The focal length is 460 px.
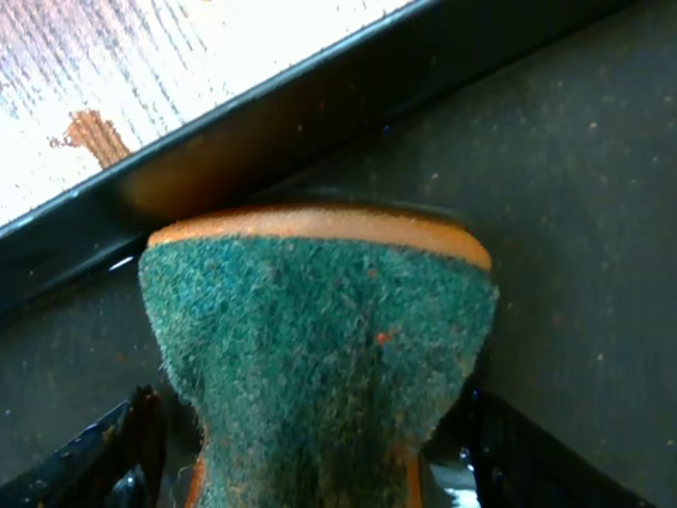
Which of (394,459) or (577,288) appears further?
(577,288)

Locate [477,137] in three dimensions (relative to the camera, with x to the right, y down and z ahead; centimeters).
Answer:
(2.8, -2.4, 9.4)

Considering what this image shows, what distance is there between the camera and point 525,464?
0.241 ft

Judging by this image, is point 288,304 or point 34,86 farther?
point 34,86

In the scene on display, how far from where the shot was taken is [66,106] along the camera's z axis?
9.6 cm

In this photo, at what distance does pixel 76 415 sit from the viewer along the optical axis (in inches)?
4.11

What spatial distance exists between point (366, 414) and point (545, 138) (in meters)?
0.07

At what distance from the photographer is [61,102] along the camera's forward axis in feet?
0.31

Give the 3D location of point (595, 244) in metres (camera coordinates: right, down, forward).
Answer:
(0.054, -0.002, 0.098)

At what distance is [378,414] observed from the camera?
0.08 metres

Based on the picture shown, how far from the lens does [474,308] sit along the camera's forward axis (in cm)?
7.7

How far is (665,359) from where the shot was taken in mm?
101

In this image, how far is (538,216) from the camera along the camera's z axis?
97mm

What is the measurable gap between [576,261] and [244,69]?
80mm

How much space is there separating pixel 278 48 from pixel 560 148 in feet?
0.20

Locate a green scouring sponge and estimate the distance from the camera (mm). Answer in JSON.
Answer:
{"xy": [316, 339], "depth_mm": 73}

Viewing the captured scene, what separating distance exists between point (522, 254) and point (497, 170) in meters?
0.02
